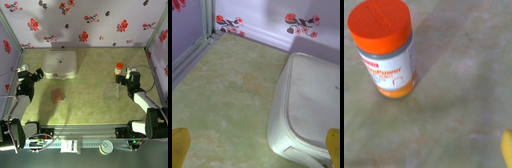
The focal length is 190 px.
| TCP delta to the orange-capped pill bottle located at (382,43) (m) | left by 0.021, up by 0.029, forward by 0.068 |
